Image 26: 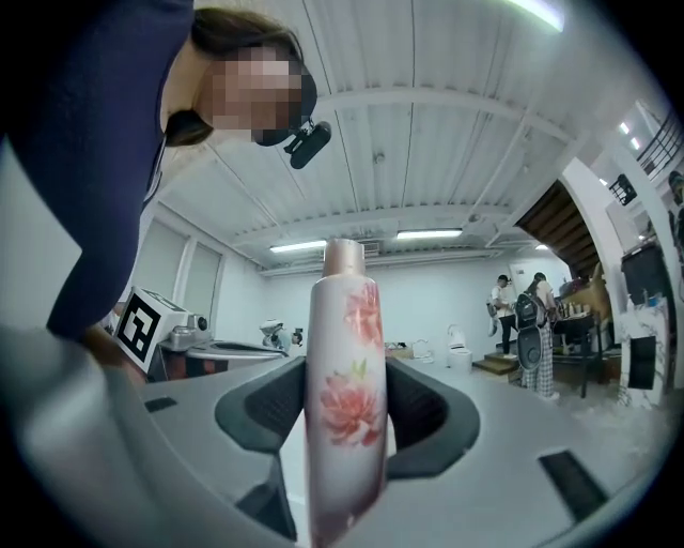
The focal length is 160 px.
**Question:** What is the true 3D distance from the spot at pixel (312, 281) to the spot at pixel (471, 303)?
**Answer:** 4.05 m.

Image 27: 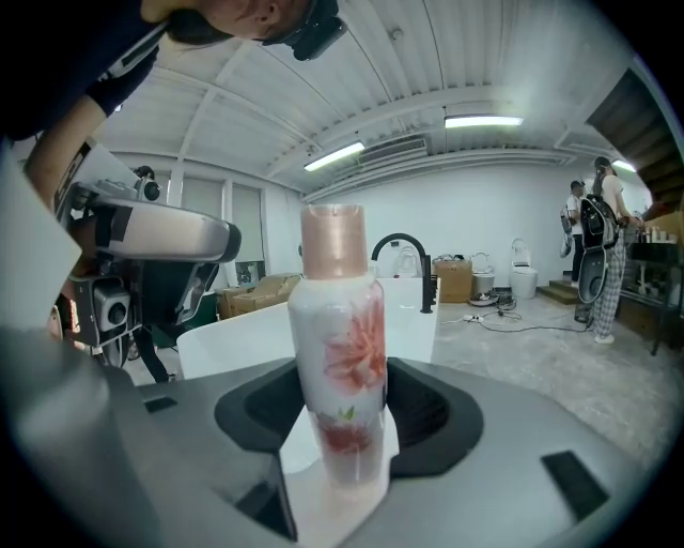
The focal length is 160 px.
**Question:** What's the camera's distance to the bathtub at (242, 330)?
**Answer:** 0.51 m.

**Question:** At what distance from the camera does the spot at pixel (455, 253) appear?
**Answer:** 2.86 m.

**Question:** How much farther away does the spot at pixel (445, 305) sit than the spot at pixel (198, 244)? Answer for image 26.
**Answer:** 0.84 m.

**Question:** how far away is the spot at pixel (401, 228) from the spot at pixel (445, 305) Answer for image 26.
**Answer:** 2.07 m.

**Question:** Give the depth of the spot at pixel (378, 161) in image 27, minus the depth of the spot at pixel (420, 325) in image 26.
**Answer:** -0.69 m.

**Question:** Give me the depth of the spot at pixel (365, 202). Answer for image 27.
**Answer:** 3.63 m.

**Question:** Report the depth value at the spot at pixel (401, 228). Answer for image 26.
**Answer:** 3.09 m.

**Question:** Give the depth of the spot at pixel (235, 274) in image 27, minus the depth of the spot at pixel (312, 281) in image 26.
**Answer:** -1.48 m.

